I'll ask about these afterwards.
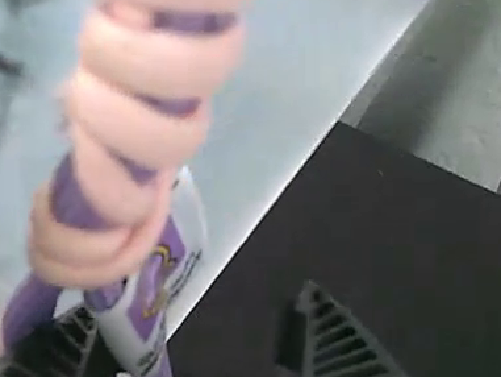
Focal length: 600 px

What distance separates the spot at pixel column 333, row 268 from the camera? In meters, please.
That's 0.334 meters.

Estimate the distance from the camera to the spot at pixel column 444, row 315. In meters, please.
Close to 0.326 meters.

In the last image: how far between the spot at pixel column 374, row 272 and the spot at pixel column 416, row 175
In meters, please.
roughly 0.109 meters

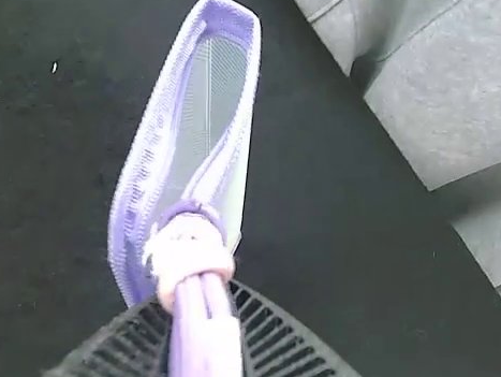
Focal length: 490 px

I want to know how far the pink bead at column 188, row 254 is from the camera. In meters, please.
Maybe 0.117 meters.

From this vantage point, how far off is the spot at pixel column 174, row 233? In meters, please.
Looks like 0.126 meters.

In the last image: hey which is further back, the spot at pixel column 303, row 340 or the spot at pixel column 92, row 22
Looks like the spot at pixel column 92, row 22.

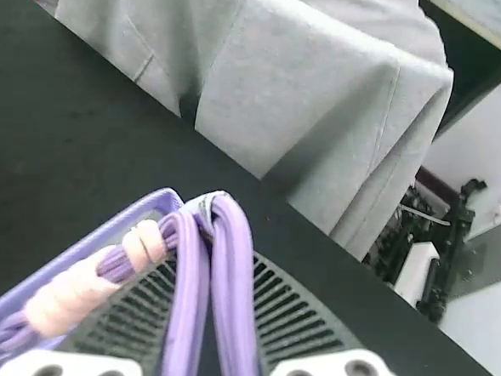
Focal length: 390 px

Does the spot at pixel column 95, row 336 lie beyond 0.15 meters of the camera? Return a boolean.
false

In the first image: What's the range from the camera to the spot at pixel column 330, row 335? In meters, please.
The camera is 0.114 meters from the spot at pixel column 330, row 335.

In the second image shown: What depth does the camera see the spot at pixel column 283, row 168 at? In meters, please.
That's 0.442 meters.

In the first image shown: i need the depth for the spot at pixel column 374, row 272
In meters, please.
The spot at pixel column 374, row 272 sits about 0.340 meters away.

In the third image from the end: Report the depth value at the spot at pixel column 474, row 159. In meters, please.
Somewhere near 0.644 meters.

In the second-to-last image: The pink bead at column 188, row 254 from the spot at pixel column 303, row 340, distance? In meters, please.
Somewhere around 0.034 meters.

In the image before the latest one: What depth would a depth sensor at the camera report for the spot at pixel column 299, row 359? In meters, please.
Maybe 0.096 meters.

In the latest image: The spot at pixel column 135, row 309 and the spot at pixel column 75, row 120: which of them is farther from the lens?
I'd go with the spot at pixel column 75, row 120.

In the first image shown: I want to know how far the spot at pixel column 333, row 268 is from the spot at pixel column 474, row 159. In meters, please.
0.365 meters

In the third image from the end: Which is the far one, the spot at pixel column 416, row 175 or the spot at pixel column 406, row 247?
I think the spot at pixel column 416, row 175.

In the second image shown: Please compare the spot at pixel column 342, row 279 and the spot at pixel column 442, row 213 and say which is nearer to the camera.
The spot at pixel column 342, row 279 is nearer.

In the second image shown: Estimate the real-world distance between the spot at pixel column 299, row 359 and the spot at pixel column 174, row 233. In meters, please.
It comes to 0.048 meters.

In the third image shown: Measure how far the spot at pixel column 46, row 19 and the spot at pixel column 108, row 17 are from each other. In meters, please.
~0.093 meters

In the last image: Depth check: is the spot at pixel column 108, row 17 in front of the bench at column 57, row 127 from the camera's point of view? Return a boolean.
false

